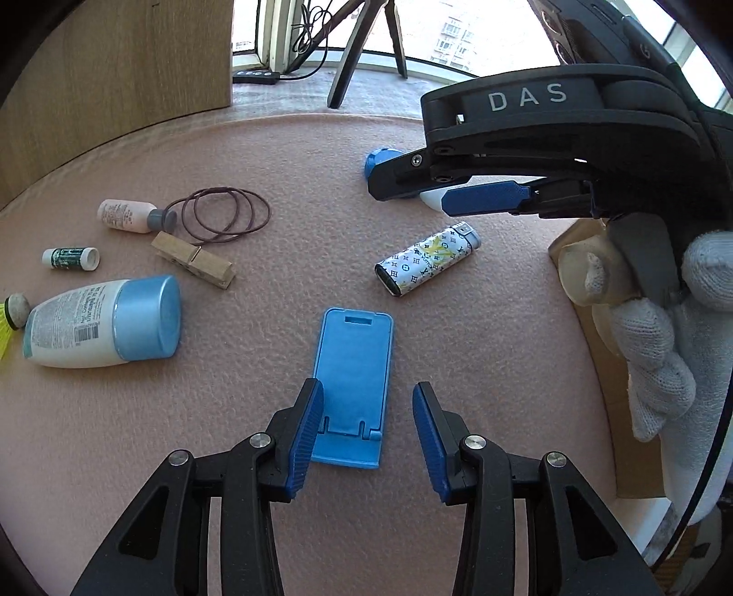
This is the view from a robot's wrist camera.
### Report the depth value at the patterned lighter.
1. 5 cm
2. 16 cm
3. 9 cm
2.

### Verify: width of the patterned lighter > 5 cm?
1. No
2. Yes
1.

